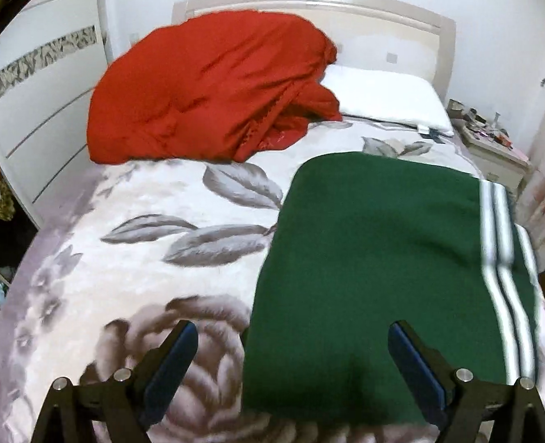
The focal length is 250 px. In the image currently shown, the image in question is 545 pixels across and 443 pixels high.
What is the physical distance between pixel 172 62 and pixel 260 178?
493mm

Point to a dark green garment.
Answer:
[371, 268]

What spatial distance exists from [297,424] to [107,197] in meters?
0.64

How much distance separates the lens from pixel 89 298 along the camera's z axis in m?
0.35

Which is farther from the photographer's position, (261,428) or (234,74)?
(234,74)

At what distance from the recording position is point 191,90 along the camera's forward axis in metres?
0.60

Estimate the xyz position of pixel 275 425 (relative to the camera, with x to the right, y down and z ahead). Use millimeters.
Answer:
(-2, 242, 226)

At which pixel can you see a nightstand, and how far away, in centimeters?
(494, 149), 78.2 centimeters

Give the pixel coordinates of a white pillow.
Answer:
[388,95]

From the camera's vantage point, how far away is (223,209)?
1.597 ft

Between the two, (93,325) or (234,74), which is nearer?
(93,325)

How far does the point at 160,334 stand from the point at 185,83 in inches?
25.11

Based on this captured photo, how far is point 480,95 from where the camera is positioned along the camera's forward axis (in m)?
0.86

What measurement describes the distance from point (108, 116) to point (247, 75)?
473 mm

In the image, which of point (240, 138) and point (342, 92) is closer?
point (240, 138)

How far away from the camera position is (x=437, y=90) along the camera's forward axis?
2.934ft

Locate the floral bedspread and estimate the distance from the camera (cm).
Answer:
(133,284), 36.8 cm

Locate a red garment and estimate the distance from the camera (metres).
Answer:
(216, 82), 0.599 metres

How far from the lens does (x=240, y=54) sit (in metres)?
0.62

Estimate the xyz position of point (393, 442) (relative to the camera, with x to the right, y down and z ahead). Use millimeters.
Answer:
(148, 273, 193)

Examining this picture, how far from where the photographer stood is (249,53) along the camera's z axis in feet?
2.07

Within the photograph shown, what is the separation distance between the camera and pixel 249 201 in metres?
0.50
